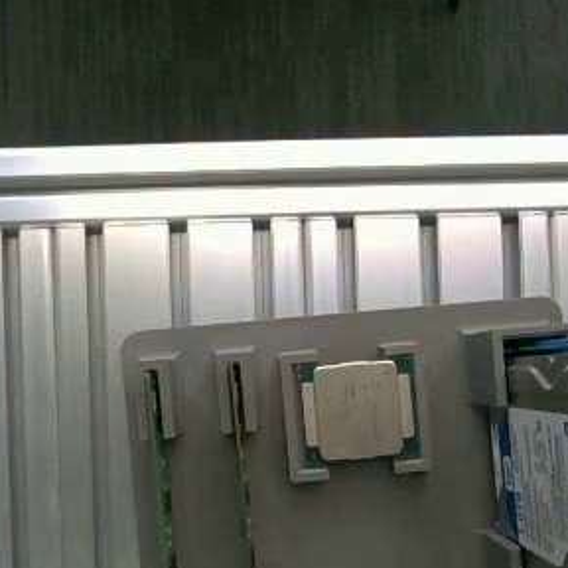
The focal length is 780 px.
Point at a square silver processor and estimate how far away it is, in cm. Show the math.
Pixel: (355, 395)
Edges: (354, 364), (362, 458)
Size in the image = √((362 − 354)² + (458 − 364)²) = 94 px
Actual size ≈ 4.3 cm
Distance = focal length × actual size / size in the image = 780 × 4.3 / 94 = 35.7 cm
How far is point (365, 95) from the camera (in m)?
1.231
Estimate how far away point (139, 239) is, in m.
0.370
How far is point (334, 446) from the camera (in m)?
0.350
